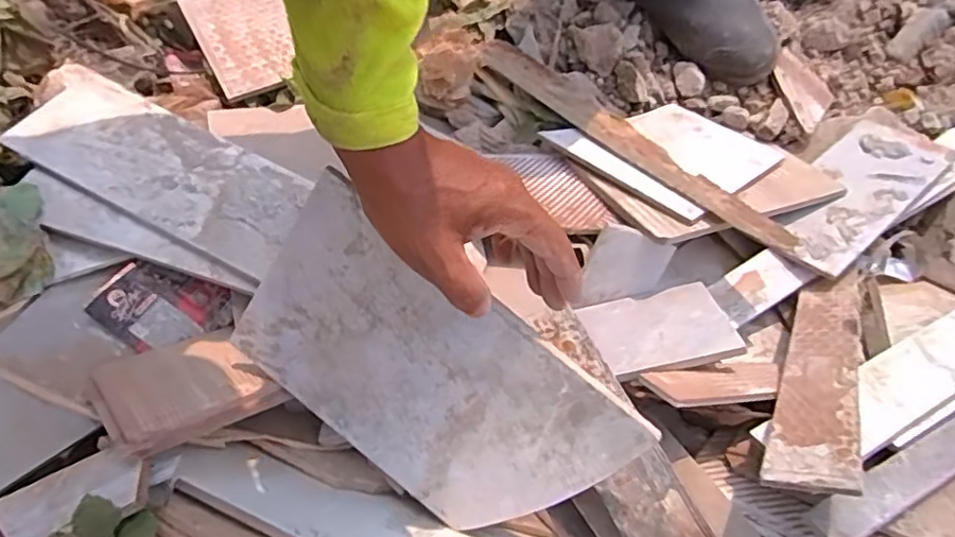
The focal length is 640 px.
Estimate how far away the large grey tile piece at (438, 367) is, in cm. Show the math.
Opposite edges: (287, 235), (598, 483)
Physical span ≈ 26.9 cm
Span in pixels = √((598 − 287)² + (483 − 235)²) = 398 px
Distance = focal length × physical span ÷ span in pixels = 640 × 26.9 ÷ 398 = 43.3 cm
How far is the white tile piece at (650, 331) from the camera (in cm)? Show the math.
Opposite edges: (575, 311), (746, 350)
Physical span ≈ 14.6 cm
Span in pixels = √((746 − 575)² + (350 − 311)²) = 175 px
Distance = focal length × physical span ÷ span in pixels = 640 × 14.6 ÷ 175 = 53.4 cm
